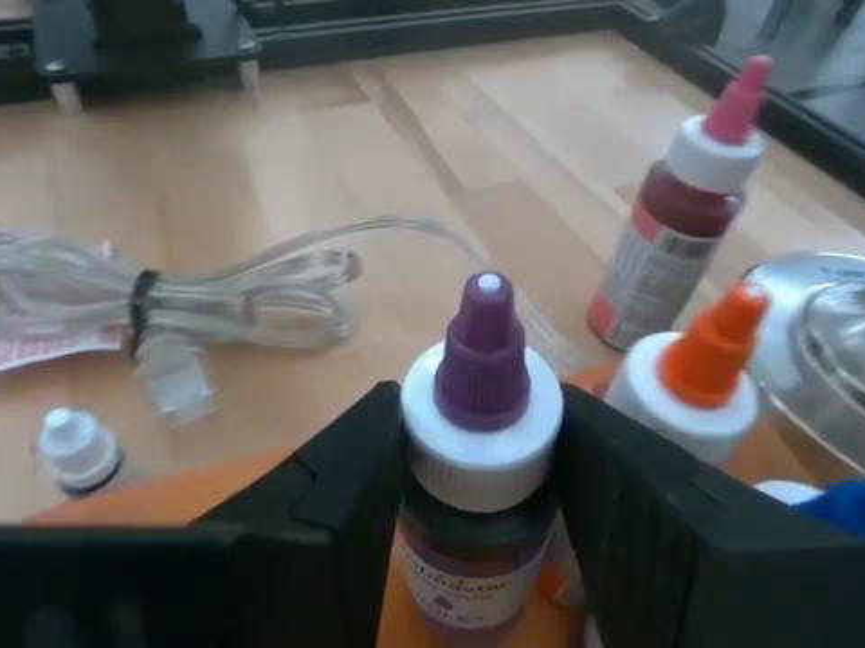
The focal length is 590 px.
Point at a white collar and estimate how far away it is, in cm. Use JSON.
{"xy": [480, 472], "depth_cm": 8.9}
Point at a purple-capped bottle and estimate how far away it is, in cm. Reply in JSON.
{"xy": [480, 389], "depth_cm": 8.7}
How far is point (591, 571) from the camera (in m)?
0.086
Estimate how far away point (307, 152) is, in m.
0.333
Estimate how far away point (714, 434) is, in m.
0.108
